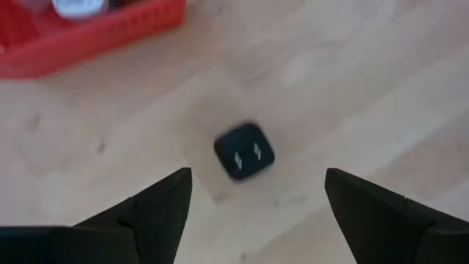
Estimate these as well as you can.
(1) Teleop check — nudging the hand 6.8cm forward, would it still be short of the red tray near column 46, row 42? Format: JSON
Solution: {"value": false}
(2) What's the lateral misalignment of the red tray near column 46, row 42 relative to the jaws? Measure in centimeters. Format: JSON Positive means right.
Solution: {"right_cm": -11.0}
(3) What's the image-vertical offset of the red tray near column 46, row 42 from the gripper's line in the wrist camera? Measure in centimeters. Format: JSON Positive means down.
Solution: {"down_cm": -5.8}
